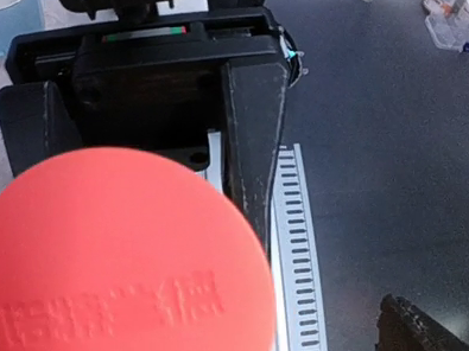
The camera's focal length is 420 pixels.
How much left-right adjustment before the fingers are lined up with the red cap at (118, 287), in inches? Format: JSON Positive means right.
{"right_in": -0.5}
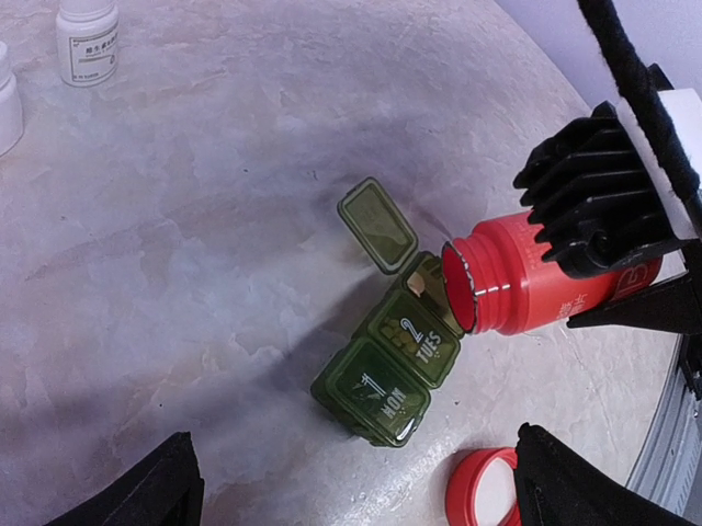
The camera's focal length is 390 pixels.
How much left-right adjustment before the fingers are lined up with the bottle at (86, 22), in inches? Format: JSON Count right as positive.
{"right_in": -4.9}
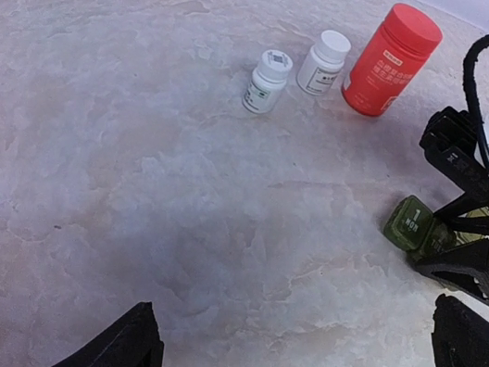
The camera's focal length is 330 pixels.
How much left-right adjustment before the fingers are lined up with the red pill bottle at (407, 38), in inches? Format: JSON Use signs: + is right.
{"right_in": 3.7}
